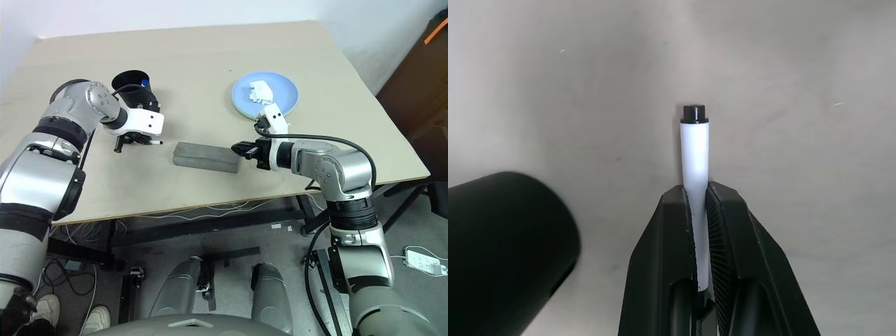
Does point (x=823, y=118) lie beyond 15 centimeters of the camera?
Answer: Nope
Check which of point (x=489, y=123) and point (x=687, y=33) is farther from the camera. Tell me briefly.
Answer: Looks like point (x=489, y=123).
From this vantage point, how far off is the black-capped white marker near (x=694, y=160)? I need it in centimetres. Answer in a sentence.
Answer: The black-capped white marker near (x=694, y=160) sits about 8.9 centimeters away.
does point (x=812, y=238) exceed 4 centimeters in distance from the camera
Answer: Yep
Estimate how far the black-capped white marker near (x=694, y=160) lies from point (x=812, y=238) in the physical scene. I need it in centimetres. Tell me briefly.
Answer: Around 4.7 centimeters, point to point.
